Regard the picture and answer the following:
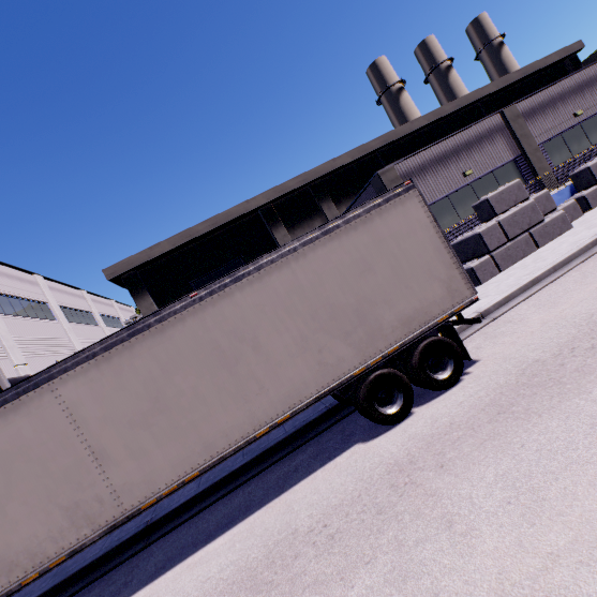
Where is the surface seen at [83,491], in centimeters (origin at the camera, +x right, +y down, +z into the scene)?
(-349, 313, 541)

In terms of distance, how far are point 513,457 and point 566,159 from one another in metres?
21.5

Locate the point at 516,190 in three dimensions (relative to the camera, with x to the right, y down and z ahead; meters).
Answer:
(9.33, -4.61, 14.96)

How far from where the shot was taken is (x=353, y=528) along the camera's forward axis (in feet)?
14.4

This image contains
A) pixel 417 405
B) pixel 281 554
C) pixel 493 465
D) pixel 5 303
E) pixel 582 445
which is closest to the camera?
pixel 582 445

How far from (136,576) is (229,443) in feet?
10.8

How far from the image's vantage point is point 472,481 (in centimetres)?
409

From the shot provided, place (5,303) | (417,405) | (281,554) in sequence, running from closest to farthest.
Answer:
1. (281,554)
2. (417,405)
3. (5,303)

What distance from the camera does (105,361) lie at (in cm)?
572

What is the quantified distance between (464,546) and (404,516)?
91 centimetres

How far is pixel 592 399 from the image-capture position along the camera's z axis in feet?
14.4

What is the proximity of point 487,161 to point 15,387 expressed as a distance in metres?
21.0

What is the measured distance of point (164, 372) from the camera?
19.2ft

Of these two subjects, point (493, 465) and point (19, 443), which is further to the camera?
point (19, 443)

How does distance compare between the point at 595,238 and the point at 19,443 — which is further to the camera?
the point at 595,238

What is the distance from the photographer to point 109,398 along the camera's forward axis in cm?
566

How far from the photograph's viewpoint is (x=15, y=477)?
5279 millimetres

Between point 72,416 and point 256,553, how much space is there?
12.0 ft

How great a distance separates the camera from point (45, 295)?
86.1 ft

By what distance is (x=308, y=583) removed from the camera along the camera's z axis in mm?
3900

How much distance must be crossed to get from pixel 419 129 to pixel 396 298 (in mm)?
24576

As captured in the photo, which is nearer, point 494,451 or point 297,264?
point 494,451

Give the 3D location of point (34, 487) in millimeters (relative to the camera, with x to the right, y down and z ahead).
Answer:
(-4191, 3005, 5308)
